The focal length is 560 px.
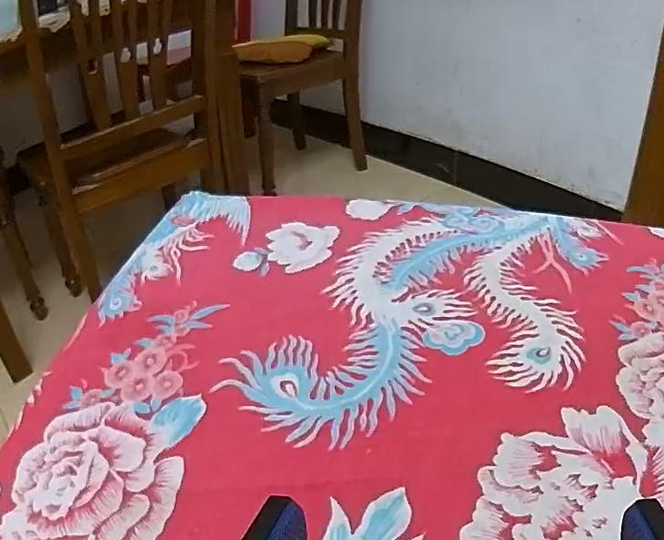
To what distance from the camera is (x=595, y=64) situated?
50.25 inches

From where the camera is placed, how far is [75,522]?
247mm

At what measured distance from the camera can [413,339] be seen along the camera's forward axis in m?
0.341

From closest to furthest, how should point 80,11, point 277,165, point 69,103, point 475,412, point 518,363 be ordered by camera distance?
point 475,412, point 518,363, point 80,11, point 69,103, point 277,165

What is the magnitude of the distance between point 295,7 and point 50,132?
1207 millimetres

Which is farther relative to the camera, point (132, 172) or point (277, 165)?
point (277, 165)

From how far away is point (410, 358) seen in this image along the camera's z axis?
0.327 meters

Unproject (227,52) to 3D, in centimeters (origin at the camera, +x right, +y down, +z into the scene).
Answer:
(-26.8, -51.8, 126.6)

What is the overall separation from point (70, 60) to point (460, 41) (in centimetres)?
111.9

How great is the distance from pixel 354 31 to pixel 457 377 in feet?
5.283

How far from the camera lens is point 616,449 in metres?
0.253

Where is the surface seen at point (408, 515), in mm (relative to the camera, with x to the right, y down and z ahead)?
(32, 111, 236)

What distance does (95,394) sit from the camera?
323 millimetres

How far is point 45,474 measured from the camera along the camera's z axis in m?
0.273

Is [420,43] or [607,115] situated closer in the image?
[607,115]

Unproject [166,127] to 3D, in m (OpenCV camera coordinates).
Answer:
(-0.370, -0.313, 1.166)

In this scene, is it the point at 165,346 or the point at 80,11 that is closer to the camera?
the point at 165,346

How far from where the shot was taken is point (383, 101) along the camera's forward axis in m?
1.903

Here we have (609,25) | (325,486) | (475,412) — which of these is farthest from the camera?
(609,25)

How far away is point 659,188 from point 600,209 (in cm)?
20.1

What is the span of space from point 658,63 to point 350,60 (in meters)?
0.955

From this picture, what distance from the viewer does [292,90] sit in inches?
64.28

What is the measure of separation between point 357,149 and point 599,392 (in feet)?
5.584
